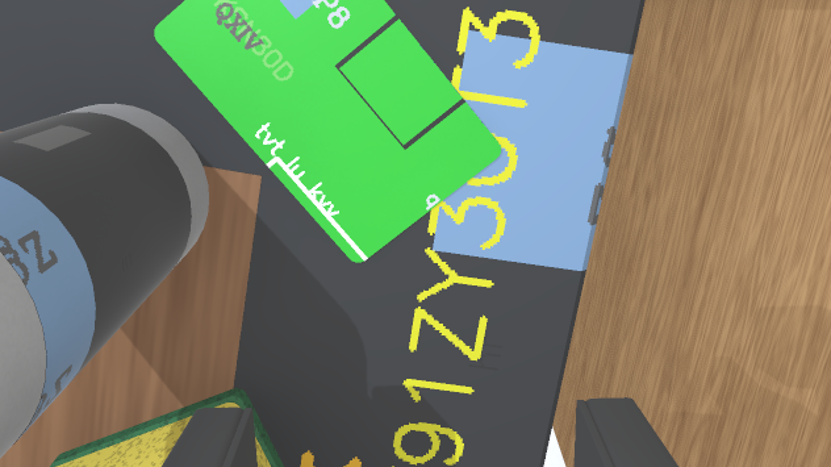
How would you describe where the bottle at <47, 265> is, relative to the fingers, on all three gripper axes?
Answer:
6.0 centimeters left, 4.5 centimeters up and 1.0 centimeters back, relative to the hand.
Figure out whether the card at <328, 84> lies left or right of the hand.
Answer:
It's left for the card at <328, 84>.
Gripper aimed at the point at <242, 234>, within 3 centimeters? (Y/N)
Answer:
N
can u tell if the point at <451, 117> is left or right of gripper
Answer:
Hmm, right.
